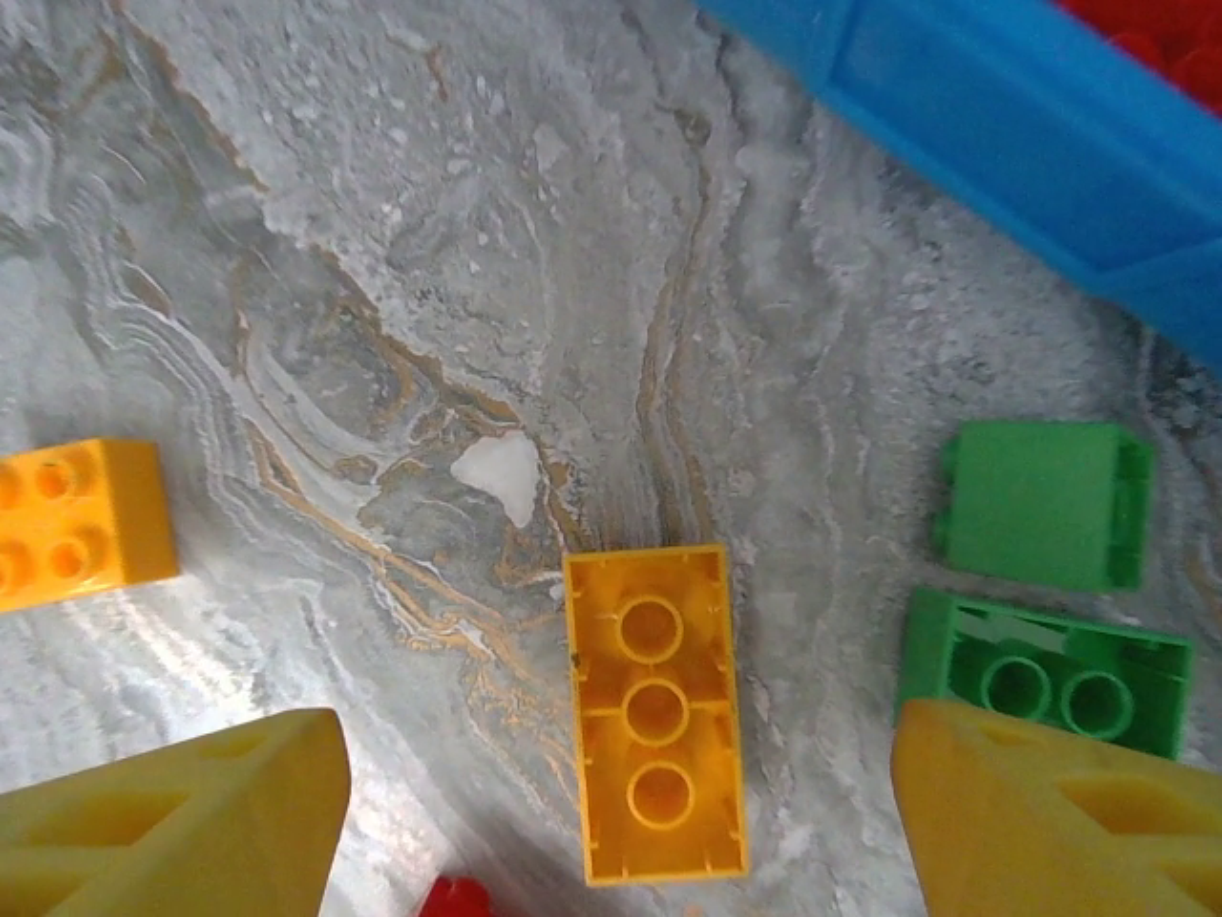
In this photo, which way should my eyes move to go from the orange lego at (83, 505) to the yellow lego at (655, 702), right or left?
Right
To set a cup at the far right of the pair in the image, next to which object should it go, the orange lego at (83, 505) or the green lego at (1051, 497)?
The green lego
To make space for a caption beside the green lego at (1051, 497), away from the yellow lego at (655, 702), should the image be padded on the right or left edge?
Right
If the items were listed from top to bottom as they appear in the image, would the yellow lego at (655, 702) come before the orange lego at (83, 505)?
No
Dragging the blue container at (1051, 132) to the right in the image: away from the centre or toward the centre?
Away from the centre
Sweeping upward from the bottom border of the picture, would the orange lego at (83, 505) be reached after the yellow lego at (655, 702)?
Yes
